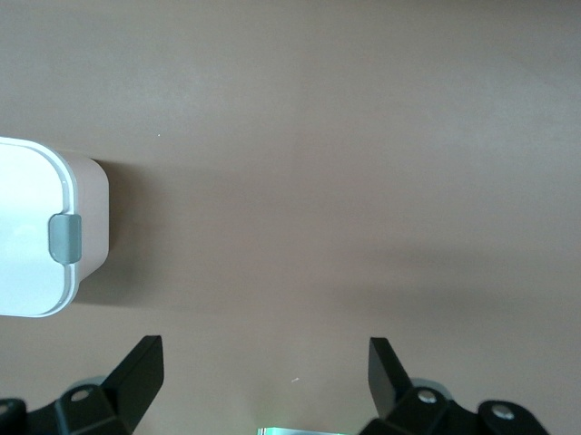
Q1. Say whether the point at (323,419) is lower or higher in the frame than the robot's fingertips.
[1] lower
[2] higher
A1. [1] lower

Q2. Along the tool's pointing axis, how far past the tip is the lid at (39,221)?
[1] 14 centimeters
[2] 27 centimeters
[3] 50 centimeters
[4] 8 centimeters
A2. [2] 27 centimeters

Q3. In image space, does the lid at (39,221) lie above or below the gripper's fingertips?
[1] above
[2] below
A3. [1] above

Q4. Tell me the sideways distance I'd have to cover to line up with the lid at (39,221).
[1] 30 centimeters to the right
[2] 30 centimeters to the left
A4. [2] 30 centimeters to the left

